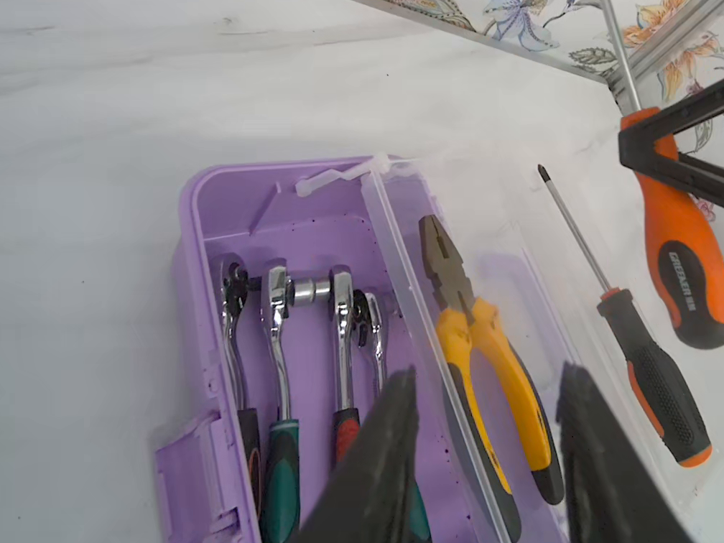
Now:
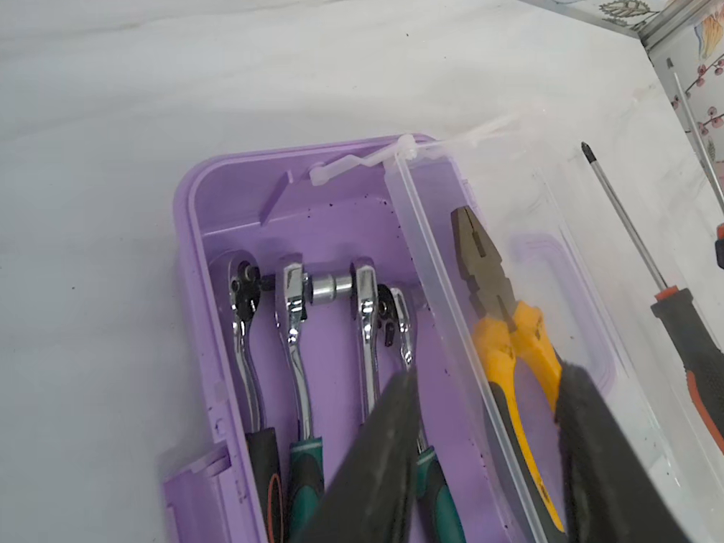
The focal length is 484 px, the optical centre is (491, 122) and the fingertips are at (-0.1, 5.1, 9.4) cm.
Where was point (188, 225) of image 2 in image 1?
[192, 223]
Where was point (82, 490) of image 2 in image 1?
[84, 456]
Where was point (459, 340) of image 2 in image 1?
[426, 339]
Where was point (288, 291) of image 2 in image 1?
[272, 291]
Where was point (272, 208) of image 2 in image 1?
[261, 218]
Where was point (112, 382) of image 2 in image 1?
[114, 364]
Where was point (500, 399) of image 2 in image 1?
[458, 380]
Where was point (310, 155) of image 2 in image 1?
[296, 168]
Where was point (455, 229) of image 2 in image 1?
[422, 234]
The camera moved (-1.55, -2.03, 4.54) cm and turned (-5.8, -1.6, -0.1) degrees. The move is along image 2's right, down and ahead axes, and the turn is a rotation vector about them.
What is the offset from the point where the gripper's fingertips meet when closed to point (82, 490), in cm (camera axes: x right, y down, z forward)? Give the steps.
Match in image 1: (84, 456)
Lens distortion: small
Without the rotation = (84, 456) rotated by (5.8, 1.6, 0.1) degrees = (129, 381)
Parallax in y = 381 − 490 = -109 px
Pixels from centre = 381 − 122 = 259 px
Depth = (focal length × move down − pixels from centre × move ahead) / parallax = (484 × (-2.03) − 259 × 4.54) / (-109) = (-982.52 − 1175.86) / (-109) = -2158.38 / (-109) = 19.8 cm
Right of the camera ≈ -16.7 cm
Down from the camera ≈ 14.2 cm
Offset = (right, down, depth) − fingertips = (-16.7, 14.2, 19.8) − (-0.1, 5.1, 9.4) = (-16.6, 9.1, 10.4) cm
Is that point where the fingertips would close? no
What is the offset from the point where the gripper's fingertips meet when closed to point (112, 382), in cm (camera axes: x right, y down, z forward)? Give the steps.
Match in image 1: (114, 364)
Lens distortion: small
Without the rotation = (114, 364) rotated by (5.8, 1.6, 0.1) degrees = (150, 301)
Parallax in y = 301 − 382 = -81 px
Pixels from centre = 301 − 122 = 179 px
Depth = (focal length × move down − pixels from centre × move ahead) / parallax = (484 × (-2.03) − 179 × 4.54) / (-81) = (-982.52 − 812.66) / (-81) = -1795.18 / (-81) = 22.2 cm
Right of the camera ≈ -17.4 cm
Down from the camera ≈ 11.2 cm
Offset = (right, down, depth) − fingertips = (-17.4, 11.2, 22.2) − (-0.1, 5.1, 9.4) = (-17.3, 6.1, 12.8) cm
Is that point where the fingertips would close? no
